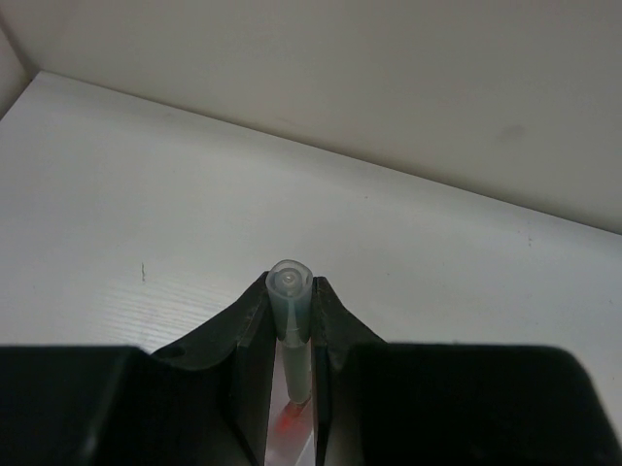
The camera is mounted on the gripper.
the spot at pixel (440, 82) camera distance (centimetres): 31.8
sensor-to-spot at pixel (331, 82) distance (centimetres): 34.1
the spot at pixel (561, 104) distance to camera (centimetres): 31.2
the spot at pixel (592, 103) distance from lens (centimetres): 30.6
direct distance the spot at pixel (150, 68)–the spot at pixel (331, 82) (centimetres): 18.2
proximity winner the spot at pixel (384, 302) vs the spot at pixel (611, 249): spot at pixel (384, 302)
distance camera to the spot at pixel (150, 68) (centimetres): 37.1
